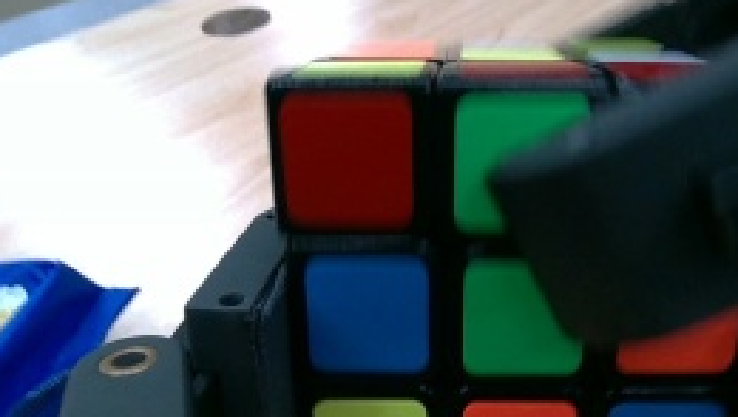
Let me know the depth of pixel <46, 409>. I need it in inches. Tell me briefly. From the lens, pixel <46, 409> is about 6.8 in away.
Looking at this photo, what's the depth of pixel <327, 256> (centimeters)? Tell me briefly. In this image, the depth of pixel <327, 256> is roughly 7.7 cm.
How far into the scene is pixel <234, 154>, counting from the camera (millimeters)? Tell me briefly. From where the picture was taken, pixel <234, 154> is about 323 mm away.
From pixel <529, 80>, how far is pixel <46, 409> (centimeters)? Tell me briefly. The direct distance between pixel <529, 80> and pixel <46, 409> works out to 16.3 cm.
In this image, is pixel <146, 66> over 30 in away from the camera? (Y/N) N.
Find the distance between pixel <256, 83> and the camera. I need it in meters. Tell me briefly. The estimated depth of pixel <256, 83> from the camera is 0.381 m.
